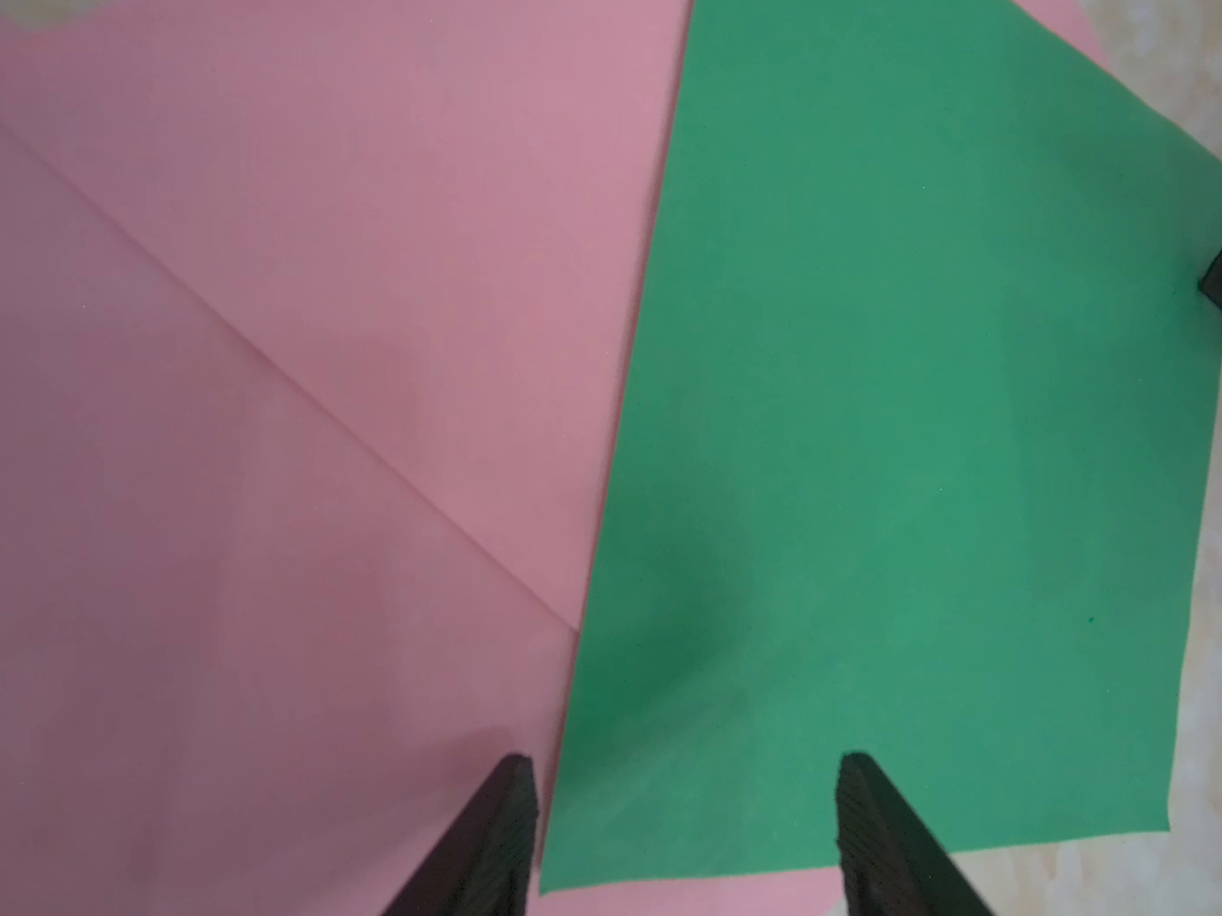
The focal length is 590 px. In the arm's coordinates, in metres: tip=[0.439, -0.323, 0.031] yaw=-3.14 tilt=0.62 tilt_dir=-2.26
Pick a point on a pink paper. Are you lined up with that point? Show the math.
Pink paper: pixel (365, 126)
Where the gripper would land, going straight down: (655, 745)
Offset right in the picture ≈ -0.046 m
Offset up in the picture ≈ 0.097 m
Picture right, in the arm's axes = (cos(yaw), sin(yaw)) = (cos(-3.14), sin(-3.14)) = (-1.000, -0.002)
Picture up, in the arm's axes = (-sin(yaw), cos(yaw)) = (0.002, -1.000)
Move = offset right · picture right + offset up · picture up = -0.046 · (-1.000, -0.002) + 0.097 · (0.002, -1.000) = (0.046, -0.097) m
Target = tip + move = (0.439, -0.323) + (0.046, -0.097) = (0.485, -0.420) m
Length of the move = √(0.046² + (-0.097)²) = 0.107 m
Lined up (within 0.02 m)? 0.107 ≥ 0.02, so no
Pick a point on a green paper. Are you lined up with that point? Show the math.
Green paper: pixel (901, 539)
Where the gripper would land, going straight down: (655, 745)
Offset right in the picture ≈ 0.057 m
Offset up in the picture ≈ 0.033 m
Picture right, in the arm's axes = (cos(yaw), sin(yaw)) = (cos(-3.14), sin(-3.14)) = (-1.000, -0.002)
Picture up, in the arm's axes = (-sin(yaw), cos(yaw)) = (0.002, -1.000)
Move = offset right · picture right + offset up · picture up = 0.057 · (-1.000, -0.002) + 0.033 · (0.002, -1.000) = (-0.057, -0.033) m
Target = tip + move = (0.439, -0.323) + (-0.057, -0.033) = (0.382, -0.356) m
Length of the move = √((-0.057)² + (-0.033)²) = 0.066 m
Lined up (within 0.02 m)? 0.066 ≥ 0.02, so no
